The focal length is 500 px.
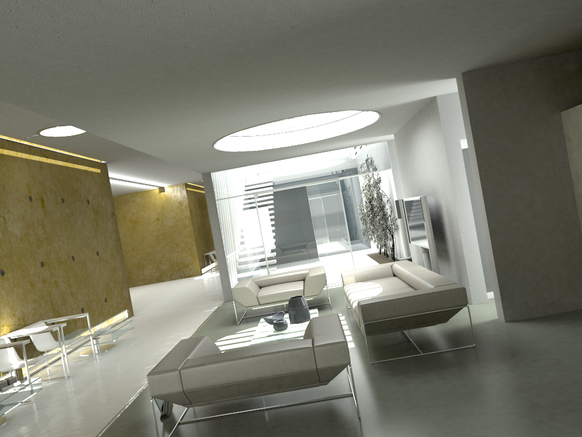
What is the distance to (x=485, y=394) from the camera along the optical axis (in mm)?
3652

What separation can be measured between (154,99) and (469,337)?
3.77 m

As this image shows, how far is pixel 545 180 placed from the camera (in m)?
5.36

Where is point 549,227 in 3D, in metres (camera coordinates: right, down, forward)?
(2.75, 0.10, 5.36)

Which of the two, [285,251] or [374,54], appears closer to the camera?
[374,54]

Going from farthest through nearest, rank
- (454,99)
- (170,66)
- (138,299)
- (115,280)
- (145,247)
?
(145,247) → (138,299) → (115,280) → (454,99) → (170,66)

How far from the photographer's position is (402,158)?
30.1 ft

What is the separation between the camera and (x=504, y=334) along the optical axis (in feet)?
16.3

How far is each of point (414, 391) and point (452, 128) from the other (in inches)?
145

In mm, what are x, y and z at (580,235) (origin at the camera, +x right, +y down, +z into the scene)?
(3075, 184, 5353)

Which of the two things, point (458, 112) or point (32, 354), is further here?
point (32, 354)

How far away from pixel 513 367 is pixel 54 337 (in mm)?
6396

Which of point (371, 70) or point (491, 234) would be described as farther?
point (491, 234)

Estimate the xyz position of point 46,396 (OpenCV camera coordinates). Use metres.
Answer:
(-2.74, 2.00, 5.65)

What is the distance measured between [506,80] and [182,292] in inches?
408

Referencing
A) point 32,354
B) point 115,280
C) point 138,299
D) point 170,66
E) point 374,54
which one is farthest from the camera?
point 138,299

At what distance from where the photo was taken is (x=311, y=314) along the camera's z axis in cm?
661

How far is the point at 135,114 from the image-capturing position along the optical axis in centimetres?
468

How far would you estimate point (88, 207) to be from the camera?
31.2 ft

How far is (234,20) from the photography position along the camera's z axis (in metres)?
2.94

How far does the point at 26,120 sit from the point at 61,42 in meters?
4.18

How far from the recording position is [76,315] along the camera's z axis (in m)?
7.08

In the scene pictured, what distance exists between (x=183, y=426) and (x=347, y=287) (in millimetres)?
3402
